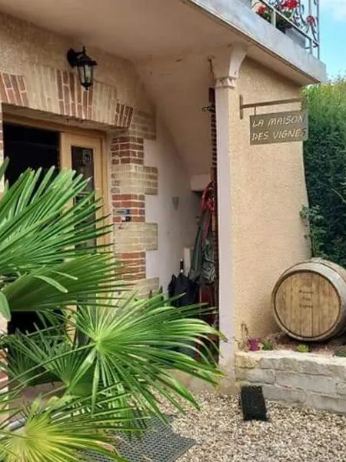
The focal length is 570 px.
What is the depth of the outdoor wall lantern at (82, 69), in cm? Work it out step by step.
Endpoints: (69, 48), (92, 86)
Real size ≈ 33.8 cm
Apparent size = √((92 − 69)² + (86 − 48)²) = 44 px
Distance = focal length × real size / apparent size = 570 × 33.8 / 44 = 437.9 cm
